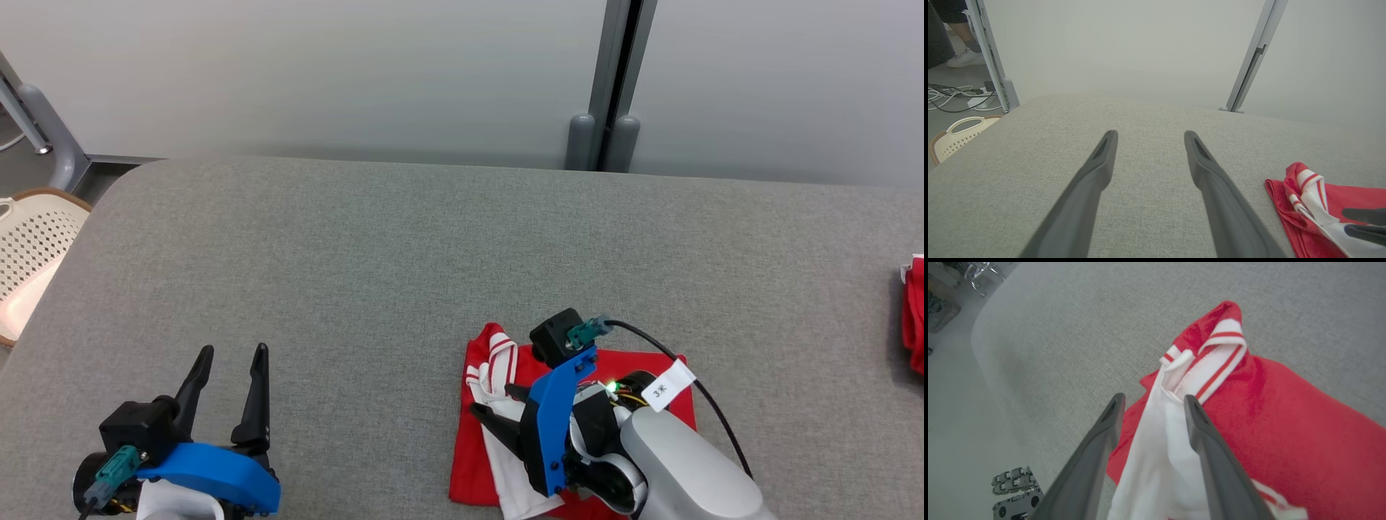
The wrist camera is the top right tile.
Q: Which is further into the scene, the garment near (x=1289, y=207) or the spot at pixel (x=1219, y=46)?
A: the spot at pixel (x=1219, y=46)
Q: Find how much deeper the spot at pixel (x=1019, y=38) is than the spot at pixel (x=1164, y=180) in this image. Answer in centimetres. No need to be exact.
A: about 44 centimetres
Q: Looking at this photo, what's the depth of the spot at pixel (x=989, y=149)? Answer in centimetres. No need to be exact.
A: about 27 centimetres
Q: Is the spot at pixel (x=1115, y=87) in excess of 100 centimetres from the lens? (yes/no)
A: no
